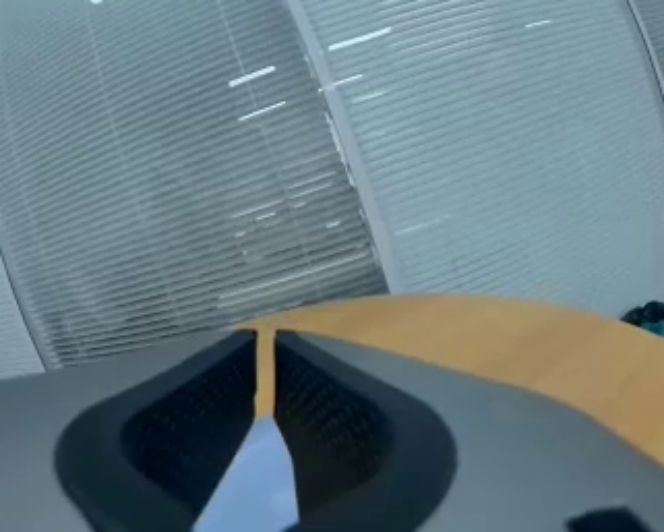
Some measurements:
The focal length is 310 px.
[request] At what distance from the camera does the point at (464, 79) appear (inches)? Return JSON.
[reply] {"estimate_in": 25.7}
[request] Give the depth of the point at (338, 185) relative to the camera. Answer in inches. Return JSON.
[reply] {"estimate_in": 27.8}
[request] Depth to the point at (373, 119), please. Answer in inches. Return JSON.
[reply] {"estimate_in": 26.0}
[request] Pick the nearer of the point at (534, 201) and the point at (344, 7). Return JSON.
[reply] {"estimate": "point at (344, 7)"}
